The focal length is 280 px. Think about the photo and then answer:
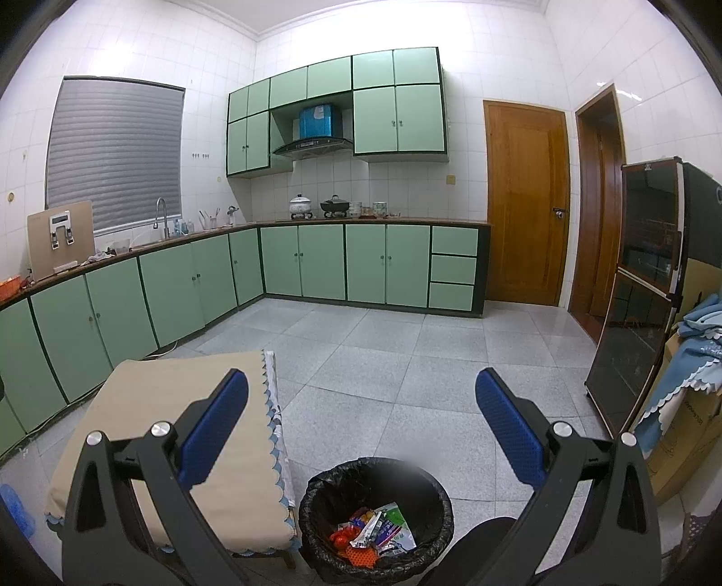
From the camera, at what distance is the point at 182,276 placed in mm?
1780

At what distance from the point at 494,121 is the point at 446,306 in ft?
6.111

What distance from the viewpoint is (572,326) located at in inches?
74.75

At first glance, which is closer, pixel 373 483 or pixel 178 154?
pixel 373 483

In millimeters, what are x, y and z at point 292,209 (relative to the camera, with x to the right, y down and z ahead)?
(-706, -859, 2619)

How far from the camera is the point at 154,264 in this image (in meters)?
1.522

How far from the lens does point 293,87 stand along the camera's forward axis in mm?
2106

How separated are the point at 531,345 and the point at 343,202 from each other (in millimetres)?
2011

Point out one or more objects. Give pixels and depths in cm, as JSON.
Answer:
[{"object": "black-lined trash bin", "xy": [312, 505], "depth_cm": 49.6}, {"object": "wooden door", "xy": [526, 203], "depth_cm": 220.1}, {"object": "tiled kitchen floor", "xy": [397, 356], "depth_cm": 168.7}]

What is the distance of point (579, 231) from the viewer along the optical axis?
1.988 meters

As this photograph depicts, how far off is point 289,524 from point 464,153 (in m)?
2.796

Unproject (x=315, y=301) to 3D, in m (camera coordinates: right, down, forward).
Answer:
(-0.461, 0.064, 2.663)

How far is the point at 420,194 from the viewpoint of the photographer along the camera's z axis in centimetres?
250.8

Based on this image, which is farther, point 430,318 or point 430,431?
point 430,318

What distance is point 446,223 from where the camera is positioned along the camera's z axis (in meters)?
2.028

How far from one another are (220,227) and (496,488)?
9.788ft

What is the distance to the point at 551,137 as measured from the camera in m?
1.895
